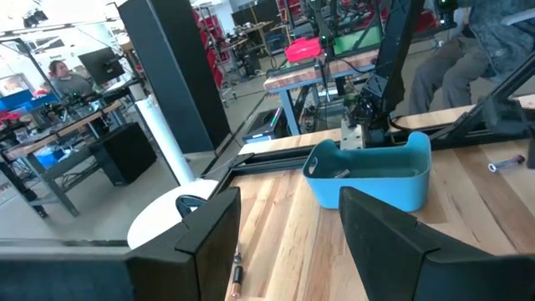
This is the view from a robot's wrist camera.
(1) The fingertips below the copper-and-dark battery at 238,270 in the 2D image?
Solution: No.
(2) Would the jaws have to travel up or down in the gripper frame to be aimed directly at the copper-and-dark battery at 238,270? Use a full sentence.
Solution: For pointing at the copper-and-dark battery at 238,270, the required vertical shift in the gripper's own frame is down.
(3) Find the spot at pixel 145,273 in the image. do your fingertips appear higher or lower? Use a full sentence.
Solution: In the image, the fingertips appear higher than the spot at pixel 145,273.
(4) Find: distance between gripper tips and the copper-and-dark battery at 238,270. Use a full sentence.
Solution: The separation between the fingertips and the copper-and-dark battery at 238,270 measures 36.1 cm.
